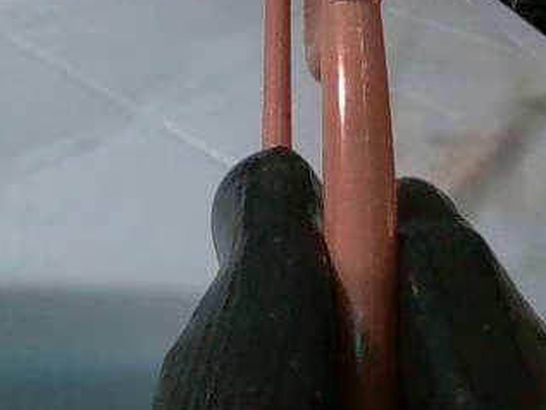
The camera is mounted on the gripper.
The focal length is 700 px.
Length of the straight line joining the spot at pixel (414,12) and the spot at pixel (257,291)?
(A) 42.4 centimeters
(B) 25.2 centimeters
(C) 119.7 centimeters
(D) 71.3 centimeters
Answer: (A)
For this image, determine the depth of the spot at pixel (162,247).
(A) 12.1 centimeters
(B) 7.1 centimeters
(C) 20.8 centimeters
Answer: (C)
Can you tell how far the spot at pixel (360,86) is from the camera?
(A) 8.4 centimeters
(B) 3.9 centimeters
Answer: (A)
Order the spot at pixel (257,291) and the spot at pixel (372,68) by distance to the camera: which is closest?
(A) the spot at pixel (372,68)
(B) the spot at pixel (257,291)
Answer: (B)
Distance of the spot at pixel (360,86) relative to the spot at pixel (162,247)?
(A) 7.5 centimeters
(B) 13.4 centimeters
Answer: (B)
